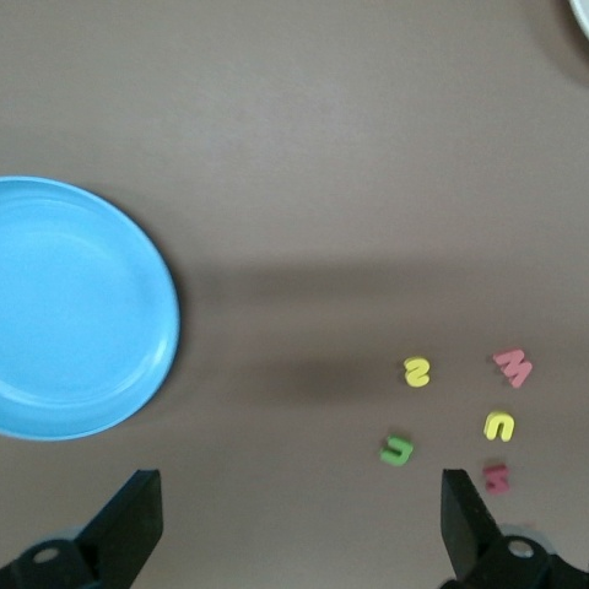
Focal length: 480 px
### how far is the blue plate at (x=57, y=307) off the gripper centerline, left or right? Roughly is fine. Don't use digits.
left twenty centimetres

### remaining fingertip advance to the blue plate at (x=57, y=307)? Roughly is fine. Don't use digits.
twenty centimetres

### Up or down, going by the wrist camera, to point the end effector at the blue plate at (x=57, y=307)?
up

